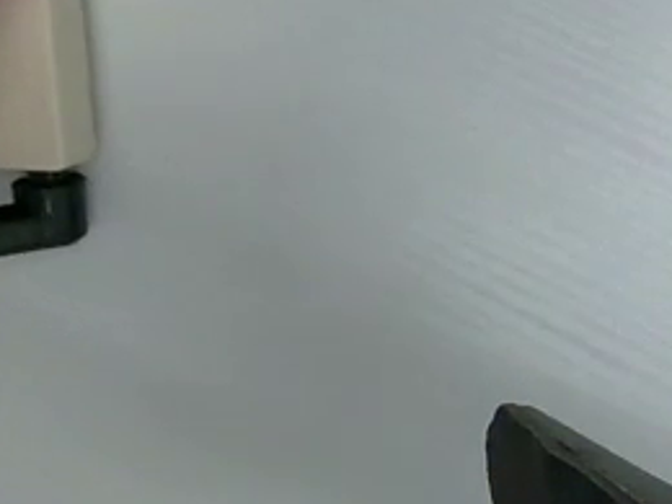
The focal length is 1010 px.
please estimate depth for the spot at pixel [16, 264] I'd say 37 cm.
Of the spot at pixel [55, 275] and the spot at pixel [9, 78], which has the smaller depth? That's the spot at pixel [9, 78].
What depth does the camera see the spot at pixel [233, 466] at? About 38 cm from the camera.
